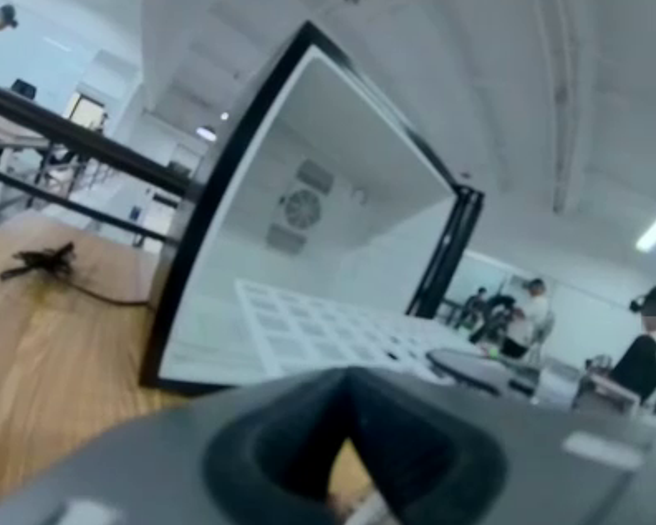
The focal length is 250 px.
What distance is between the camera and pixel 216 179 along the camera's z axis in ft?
0.722

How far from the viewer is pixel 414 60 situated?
233.0 cm

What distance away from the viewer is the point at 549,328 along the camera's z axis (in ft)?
7.763

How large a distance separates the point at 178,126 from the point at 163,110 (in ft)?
1.435

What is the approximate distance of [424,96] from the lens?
285.1cm

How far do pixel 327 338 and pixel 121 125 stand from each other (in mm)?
5182

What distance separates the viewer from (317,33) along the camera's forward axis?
8.38 inches

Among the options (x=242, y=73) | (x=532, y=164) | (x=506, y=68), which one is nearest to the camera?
(x=506, y=68)

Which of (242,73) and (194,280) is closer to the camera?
(194,280)

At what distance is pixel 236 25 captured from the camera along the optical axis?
2.486 m

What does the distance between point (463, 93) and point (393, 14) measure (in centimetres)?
131.7

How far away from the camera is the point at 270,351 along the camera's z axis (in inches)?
6.51

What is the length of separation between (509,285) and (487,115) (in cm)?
292.9

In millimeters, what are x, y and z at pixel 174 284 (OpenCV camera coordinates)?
(-151, 23, 228)

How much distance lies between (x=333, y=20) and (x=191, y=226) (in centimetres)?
338.4

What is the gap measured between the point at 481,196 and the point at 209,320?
1.775 ft

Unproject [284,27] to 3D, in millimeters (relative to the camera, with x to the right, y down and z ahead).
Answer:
(-604, -2966, 2392)

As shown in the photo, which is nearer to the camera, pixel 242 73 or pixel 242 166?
pixel 242 166

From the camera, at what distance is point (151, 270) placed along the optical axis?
1.924ft

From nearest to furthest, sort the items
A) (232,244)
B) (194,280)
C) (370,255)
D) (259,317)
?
(259,317) → (194,280) → (232,244) → (370,255)

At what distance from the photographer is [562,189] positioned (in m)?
2.952

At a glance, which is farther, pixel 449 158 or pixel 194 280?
pixel 449 158

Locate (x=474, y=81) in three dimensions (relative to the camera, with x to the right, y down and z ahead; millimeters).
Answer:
(1720, -2126, 2240)
